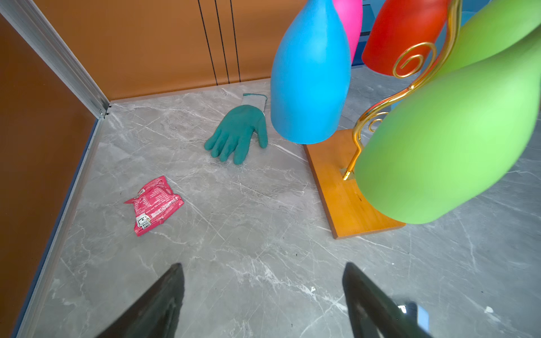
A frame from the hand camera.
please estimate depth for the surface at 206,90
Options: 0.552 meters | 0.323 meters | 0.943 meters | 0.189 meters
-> 0.552 meters
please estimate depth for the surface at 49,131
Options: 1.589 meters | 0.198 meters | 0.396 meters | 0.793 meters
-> 0.396 meters
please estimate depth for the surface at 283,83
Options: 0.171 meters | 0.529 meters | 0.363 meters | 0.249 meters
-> 0.171 meters
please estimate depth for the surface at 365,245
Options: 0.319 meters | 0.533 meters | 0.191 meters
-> 0.319 meters
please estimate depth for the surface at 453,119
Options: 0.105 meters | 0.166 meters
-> 0.105 meters
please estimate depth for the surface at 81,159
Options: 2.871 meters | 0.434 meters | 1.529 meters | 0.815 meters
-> 0.434 meters
